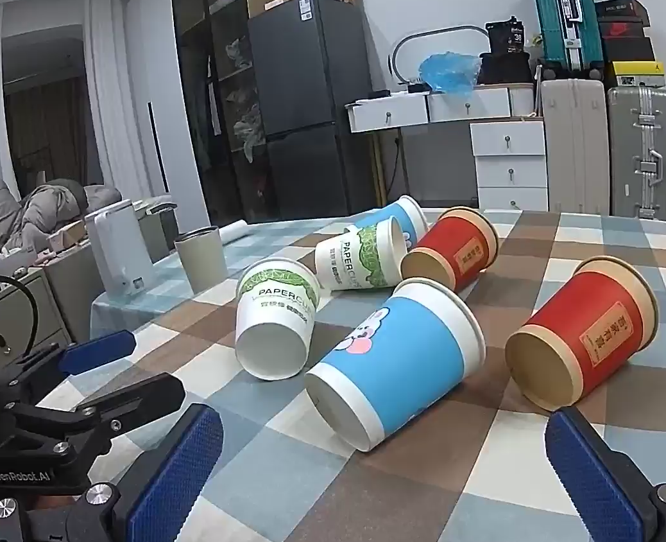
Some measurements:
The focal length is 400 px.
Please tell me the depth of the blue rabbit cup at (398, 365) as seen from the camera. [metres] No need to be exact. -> It's 0.2 meters away.
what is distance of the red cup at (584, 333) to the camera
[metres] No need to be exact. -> The red cup at (584, 333) sits about 0.2 meters away.
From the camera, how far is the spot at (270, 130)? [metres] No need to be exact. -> Roughly 2.2 meters.
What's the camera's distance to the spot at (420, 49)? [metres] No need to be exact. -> Depth: 2.0 meters.
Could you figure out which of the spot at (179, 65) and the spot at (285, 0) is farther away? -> The spot at (179, 65), by depth.
